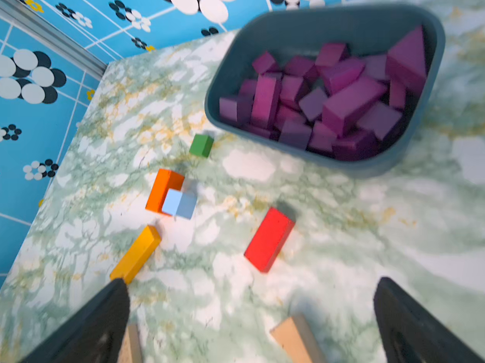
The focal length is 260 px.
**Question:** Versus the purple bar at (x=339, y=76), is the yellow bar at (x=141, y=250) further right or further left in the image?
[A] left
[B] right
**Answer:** A

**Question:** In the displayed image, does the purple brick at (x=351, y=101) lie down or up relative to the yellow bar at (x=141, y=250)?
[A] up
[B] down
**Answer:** A

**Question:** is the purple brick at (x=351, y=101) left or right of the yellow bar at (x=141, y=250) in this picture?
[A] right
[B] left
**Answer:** A

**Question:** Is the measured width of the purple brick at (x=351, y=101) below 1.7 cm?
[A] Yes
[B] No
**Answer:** B

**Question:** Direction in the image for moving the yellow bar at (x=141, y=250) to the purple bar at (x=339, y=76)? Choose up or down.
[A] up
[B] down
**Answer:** A

